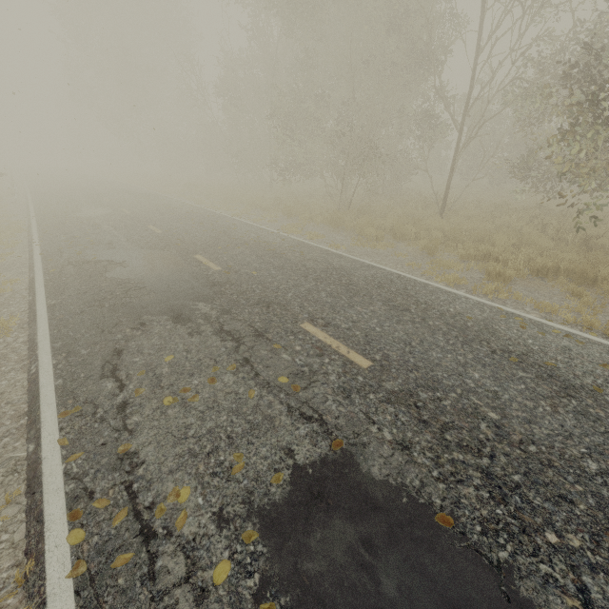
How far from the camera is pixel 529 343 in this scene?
489cm

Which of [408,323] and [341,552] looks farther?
[408,323]

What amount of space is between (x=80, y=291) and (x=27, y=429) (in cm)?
403

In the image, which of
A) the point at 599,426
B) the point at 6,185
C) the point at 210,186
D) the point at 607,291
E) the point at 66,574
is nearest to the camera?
the point at 66,574

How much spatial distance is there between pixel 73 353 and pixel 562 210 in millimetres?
17448

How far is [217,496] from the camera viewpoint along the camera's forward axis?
2.79 metres

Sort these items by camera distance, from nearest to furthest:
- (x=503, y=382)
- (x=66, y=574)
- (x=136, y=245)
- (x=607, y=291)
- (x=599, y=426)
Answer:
(x=66, y=574), (x=599, y=426), (x=503, y=382), (x=607, y=291), (x=136, y=245)

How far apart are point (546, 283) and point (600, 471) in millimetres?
6022

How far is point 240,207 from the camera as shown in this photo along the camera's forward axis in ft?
56.6

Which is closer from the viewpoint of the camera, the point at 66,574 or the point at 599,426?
the point at 66,574

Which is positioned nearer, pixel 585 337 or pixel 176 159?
pixel 585 337

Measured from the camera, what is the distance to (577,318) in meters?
6.02

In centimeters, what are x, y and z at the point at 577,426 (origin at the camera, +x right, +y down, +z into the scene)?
(302, 136, 338)

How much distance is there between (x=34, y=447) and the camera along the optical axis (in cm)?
340

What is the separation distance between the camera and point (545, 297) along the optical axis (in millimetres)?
6852

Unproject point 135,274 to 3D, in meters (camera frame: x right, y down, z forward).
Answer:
(-4.23, -0.75, 7.62)

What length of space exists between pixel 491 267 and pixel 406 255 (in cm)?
247

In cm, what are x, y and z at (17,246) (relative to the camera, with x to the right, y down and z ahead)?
(-1009, -203, 1071)

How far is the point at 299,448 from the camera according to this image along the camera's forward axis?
3182 millimetres

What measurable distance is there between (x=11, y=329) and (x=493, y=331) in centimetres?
870

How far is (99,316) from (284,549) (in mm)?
5378

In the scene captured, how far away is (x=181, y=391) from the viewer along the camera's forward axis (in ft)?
13.0
